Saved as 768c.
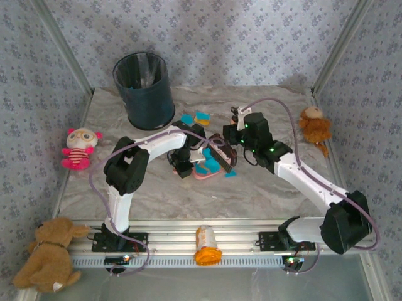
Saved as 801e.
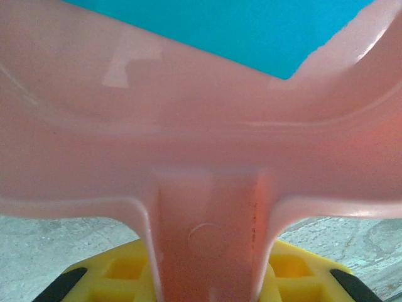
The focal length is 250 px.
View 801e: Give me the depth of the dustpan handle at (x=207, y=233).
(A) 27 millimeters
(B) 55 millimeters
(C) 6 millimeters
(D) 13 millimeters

B

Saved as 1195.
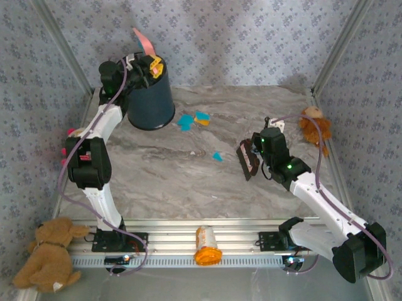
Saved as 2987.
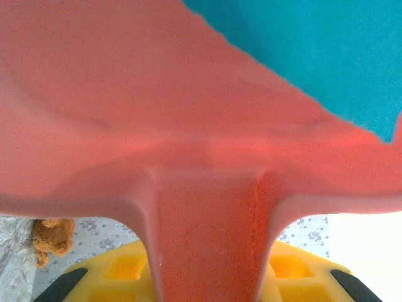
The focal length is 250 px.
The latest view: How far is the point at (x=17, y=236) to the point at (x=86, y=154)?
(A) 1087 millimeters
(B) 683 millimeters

B

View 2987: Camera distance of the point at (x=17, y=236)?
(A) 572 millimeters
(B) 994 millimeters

A

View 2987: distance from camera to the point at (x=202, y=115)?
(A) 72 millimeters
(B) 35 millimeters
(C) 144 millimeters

A

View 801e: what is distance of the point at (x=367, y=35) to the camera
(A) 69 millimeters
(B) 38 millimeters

A

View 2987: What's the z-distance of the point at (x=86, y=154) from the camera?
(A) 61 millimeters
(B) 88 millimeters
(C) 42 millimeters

A

